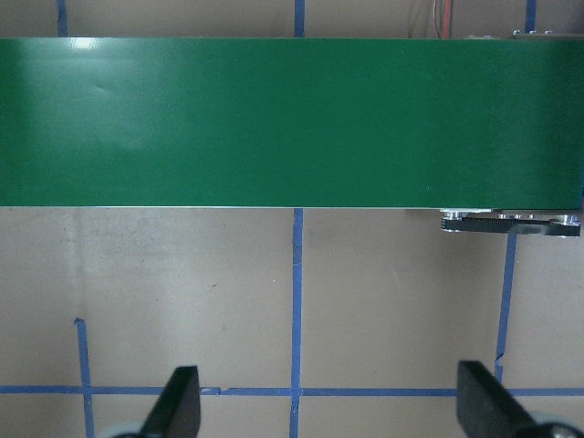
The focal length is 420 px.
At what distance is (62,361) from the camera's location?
1.615 ft

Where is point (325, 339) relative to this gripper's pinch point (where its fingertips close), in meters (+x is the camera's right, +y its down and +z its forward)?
(0.024, 0.082, 0.329)

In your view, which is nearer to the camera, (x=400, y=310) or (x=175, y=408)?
(x=175, y=408)

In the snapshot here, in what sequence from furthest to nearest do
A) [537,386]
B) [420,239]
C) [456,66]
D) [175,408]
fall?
[537,386]
[420,239]
[456,66]
[175,408]

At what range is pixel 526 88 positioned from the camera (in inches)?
14.71

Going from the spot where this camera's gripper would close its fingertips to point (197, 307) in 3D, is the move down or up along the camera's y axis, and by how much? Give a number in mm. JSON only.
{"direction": "down", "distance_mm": 43}

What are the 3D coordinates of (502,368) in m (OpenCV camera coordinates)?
(0.245, 0.175, 0.497)

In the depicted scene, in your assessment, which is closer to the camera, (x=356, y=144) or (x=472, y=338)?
(x=356, y=144)

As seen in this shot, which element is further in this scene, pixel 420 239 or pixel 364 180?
pixel 420 239

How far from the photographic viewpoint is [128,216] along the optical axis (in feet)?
1.523

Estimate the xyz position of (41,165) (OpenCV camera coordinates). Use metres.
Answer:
(-0.227, -0.048, 0.380)

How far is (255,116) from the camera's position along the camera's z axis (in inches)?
14.76

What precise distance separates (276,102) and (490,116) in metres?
0.191

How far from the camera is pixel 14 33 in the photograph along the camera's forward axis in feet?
1.415

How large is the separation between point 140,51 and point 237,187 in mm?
143

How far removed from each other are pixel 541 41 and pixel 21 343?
2.033ft

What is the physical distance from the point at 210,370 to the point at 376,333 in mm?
198

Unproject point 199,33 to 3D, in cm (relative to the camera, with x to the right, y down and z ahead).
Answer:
(-9.6, -19.0, 43.3)

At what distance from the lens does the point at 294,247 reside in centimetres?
47.1

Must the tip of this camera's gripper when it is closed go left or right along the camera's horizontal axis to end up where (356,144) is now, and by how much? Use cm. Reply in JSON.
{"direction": "right", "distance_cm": 4.4}

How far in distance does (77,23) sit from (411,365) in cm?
51.9

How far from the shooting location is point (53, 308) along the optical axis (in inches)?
18.95

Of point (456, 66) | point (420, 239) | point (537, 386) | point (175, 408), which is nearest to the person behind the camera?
point (175, 408)

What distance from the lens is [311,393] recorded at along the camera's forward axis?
50.0cm

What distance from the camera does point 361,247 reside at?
471mm

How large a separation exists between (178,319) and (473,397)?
40.4cm

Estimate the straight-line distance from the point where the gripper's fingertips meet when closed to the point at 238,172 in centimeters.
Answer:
25.1
